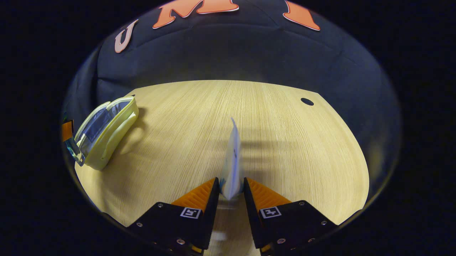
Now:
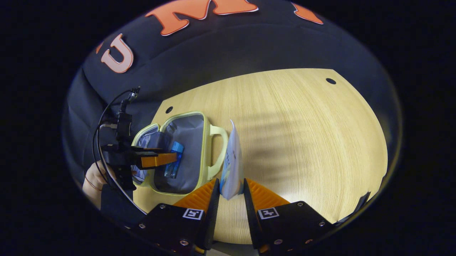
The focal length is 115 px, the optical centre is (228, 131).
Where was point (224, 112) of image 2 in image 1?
[158, 108]
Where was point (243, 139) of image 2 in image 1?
[148, 135]
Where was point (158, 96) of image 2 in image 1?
[131, 83]
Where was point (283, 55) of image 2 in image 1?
[254, 62]
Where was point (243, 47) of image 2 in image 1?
[211, 47]
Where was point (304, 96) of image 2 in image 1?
[256, 107]
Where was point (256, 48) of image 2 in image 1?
[224, 50]
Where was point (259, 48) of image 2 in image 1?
[227, 50]
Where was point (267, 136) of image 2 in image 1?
[171, 140]
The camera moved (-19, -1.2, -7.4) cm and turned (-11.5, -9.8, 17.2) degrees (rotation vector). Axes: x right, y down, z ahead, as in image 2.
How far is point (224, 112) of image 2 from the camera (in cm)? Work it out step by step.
Same point in image 1: (158, 108)
Lens distortion: too large to triangulate
Estimated depth ≈ 41.8 cm
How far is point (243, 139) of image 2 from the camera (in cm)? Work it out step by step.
Same point in image 1: (148, 135)
Lens distortion: too large to triangulate
Estimated depth ≈ 33.5 cm
